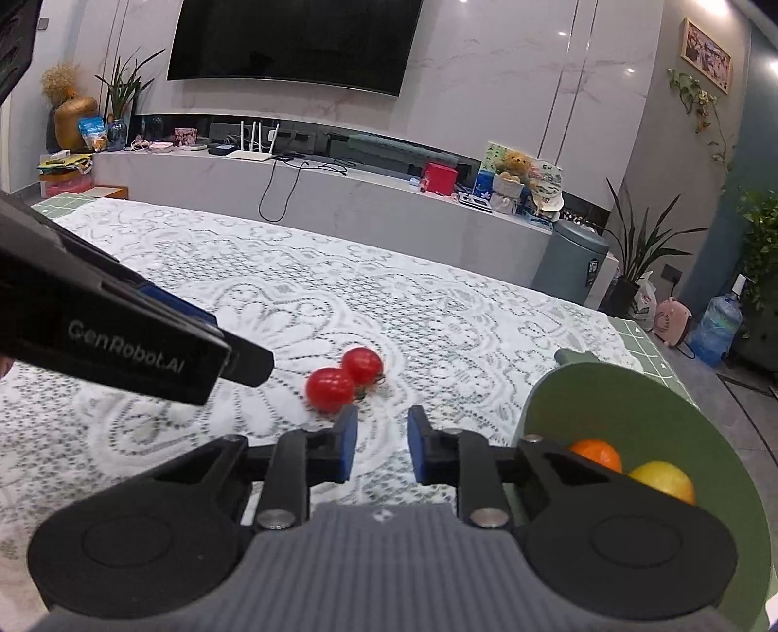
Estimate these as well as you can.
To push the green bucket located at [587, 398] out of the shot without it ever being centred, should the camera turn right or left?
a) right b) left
b

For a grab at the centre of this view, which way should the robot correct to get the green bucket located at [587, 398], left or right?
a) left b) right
b

